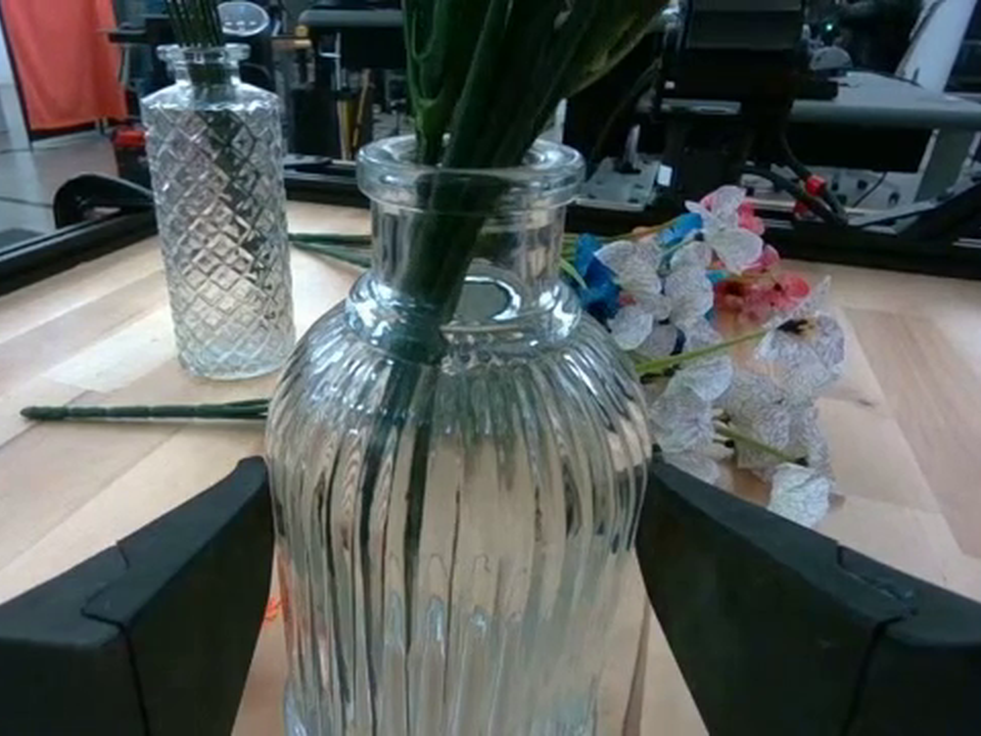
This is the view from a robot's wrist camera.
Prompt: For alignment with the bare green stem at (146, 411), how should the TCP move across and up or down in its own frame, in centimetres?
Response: Left by 11.0 cm / down by 4.9 cm.

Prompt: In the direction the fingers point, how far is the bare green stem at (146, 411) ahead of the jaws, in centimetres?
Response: 14.5 cm.

